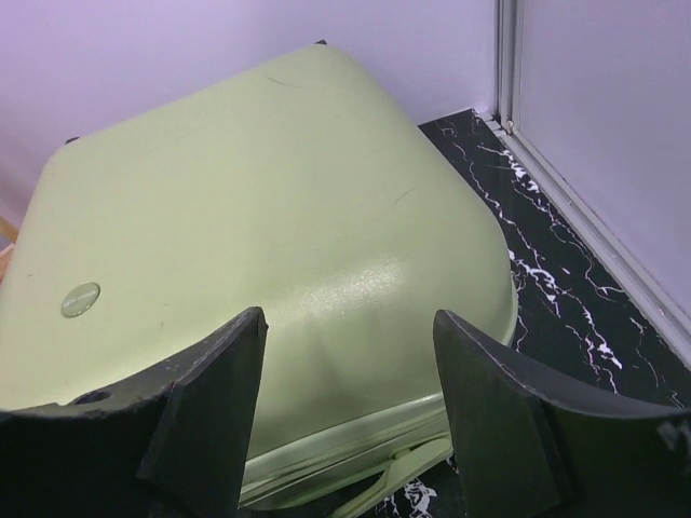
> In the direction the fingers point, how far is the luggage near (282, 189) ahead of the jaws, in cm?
14.3 cm or so.
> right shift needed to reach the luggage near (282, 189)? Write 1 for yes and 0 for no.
0
